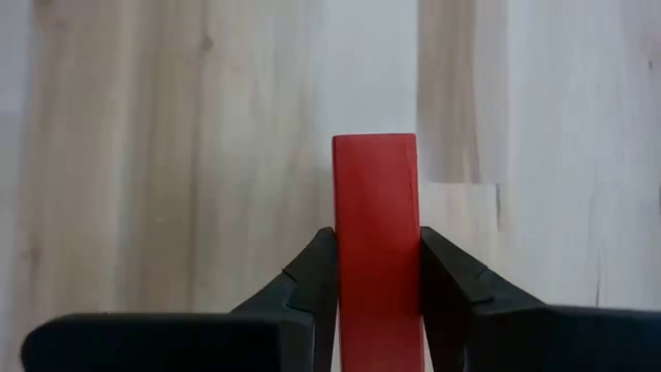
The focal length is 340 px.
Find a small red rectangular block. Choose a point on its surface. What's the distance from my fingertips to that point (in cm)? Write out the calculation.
Where the fingertips would meet: at (367, 245), depth ≈ 10.9 cm
Small red rectangular block: at (377, 223), depth ≈ 8.9 cm
Forward = object depth - fingertip depth = 8.9 - 10.9 = -2.0 cm
Right of the fingertips ≈ 0.1 cm
Down from the fingertips ≈ -0.9 cm
Total distance = √(forward² + right² + down²) = √((-2.0)² + 0.1² + (-0.9)²) = 2.2 cm
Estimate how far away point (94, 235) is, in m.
0.141
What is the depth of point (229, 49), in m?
0.149
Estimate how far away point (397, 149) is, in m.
0.091
